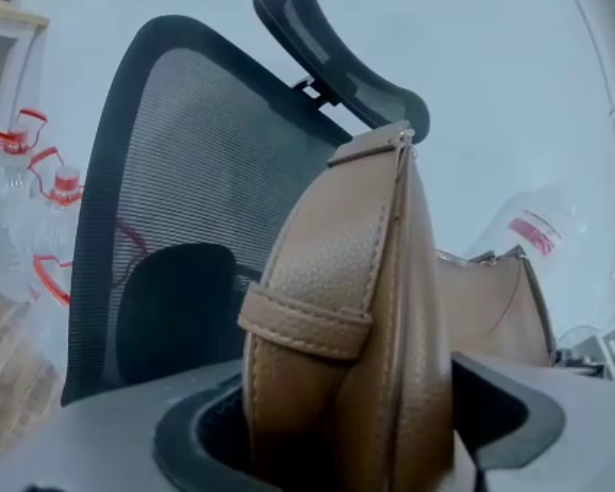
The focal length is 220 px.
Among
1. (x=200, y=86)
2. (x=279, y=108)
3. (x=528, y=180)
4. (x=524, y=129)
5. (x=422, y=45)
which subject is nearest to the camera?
(x=200, y=86)

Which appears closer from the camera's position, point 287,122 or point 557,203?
point 287,122

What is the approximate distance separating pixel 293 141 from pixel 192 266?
0.239 m

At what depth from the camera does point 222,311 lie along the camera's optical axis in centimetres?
28.3

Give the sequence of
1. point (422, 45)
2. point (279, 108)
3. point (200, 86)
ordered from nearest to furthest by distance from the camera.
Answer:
point (200, 86) → point (279, 108) → point (422, 45)

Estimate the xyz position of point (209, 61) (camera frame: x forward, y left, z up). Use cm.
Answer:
(25.2, 15.0, 25.0)

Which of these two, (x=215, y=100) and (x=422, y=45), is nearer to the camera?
(x=215, y=100)

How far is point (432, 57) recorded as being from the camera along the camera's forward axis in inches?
16.79

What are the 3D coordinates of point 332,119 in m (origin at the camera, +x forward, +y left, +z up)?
(0.399, -0.041, 0.250)

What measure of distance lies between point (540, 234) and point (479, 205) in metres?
0.257

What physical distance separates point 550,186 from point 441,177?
1.626 feet

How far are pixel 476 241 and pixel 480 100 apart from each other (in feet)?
1.804

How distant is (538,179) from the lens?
579mm

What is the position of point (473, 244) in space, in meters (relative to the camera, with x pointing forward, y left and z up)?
(0.738, -0.679, 0.005)

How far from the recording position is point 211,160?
0.892ft

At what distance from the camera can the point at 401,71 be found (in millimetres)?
457

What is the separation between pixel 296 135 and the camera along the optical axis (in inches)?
13.69

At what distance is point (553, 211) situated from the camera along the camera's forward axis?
0.474 metres

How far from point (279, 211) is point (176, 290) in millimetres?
174

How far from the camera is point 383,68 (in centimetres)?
45.7

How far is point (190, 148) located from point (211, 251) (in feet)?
0.422

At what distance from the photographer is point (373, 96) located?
1.030 feet

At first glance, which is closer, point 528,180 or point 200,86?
point 200,86
